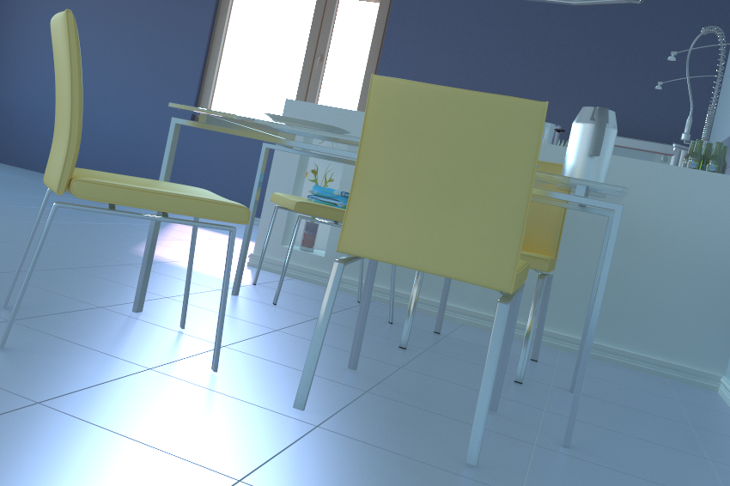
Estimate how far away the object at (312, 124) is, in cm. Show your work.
Edge pixels: (270, 117), (349, 132)
Physical span ≈ 21.9 cm
Span in pixels = √((349 - 270)² + (132 - 117)²) = 80 px
Focal length ≈ 760 px
Depth = focal length × physical span / span in pixels = 760 × 21.9 / 80 = 208.1 cm
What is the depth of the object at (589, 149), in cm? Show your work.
Edge pixels: (599, 106), (584, 179)
Physical span ≈ 20.2 cm
Span in pixels = √((599 - 584)² + (179 - 106)²) = 75 px
Depth = focal length × physical span / span in pixels = 760 × 20.2 / 75 = 204.7 cm
